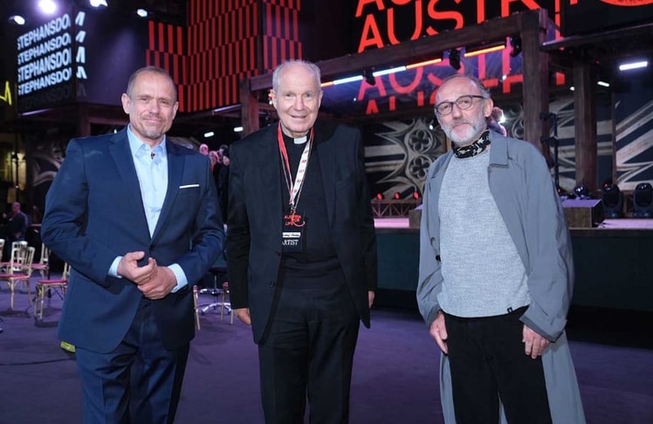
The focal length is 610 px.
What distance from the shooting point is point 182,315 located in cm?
202

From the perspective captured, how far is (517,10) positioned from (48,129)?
11926 mm

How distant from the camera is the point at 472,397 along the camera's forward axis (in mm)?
2043

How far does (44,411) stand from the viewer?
11.6 ft

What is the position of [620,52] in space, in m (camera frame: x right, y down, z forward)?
(4.36, -2.36, 8.98)

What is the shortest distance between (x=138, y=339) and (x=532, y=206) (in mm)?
1337

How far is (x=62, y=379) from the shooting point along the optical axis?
4.27m

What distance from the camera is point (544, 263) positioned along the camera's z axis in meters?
1.87

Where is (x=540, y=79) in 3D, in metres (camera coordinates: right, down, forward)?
(2.40, -1.48, 6.79)

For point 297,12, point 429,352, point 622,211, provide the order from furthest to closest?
point 297,12 → point 622,211 → point 429,352

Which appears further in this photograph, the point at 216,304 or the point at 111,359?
the point at 216,304

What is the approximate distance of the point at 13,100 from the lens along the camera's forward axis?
16078mm

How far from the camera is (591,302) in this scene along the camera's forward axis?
5.29 metres

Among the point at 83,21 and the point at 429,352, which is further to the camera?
the point at 83,21

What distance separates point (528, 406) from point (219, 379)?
8.79ft

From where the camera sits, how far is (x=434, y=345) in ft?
16.6

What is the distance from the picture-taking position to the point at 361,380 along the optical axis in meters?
4.05

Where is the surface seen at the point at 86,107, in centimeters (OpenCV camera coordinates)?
(-474, -206, 1198)

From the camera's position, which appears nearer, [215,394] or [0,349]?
[215,394]

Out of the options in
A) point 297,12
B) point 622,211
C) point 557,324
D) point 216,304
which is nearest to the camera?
point 557,324

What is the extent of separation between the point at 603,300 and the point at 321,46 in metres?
9.34

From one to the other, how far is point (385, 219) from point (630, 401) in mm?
8791

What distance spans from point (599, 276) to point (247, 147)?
13.5ft
